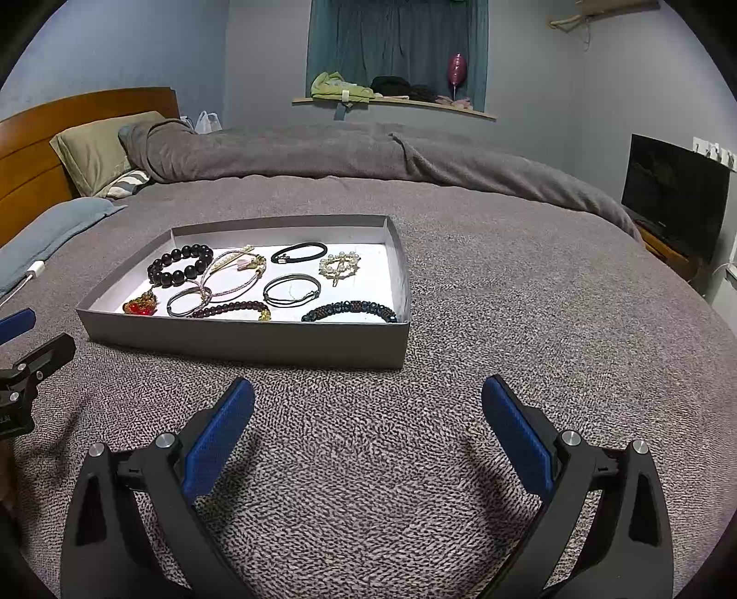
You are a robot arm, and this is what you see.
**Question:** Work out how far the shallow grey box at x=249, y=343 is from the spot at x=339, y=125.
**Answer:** 125.9 cm

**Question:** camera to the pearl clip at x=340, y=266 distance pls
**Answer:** 27.8 cm

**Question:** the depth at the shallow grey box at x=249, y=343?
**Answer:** 16.3 cm

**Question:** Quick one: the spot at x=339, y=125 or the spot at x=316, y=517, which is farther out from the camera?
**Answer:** the spot at x=339, y=125

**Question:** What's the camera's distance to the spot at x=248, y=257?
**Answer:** 30.4 cm

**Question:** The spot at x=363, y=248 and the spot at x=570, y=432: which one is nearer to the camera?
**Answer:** the spot at x=570, y=432

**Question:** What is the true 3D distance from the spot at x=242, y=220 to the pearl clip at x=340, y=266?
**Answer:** 14.4 cm

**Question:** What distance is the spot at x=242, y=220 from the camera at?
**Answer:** 31.4 cm

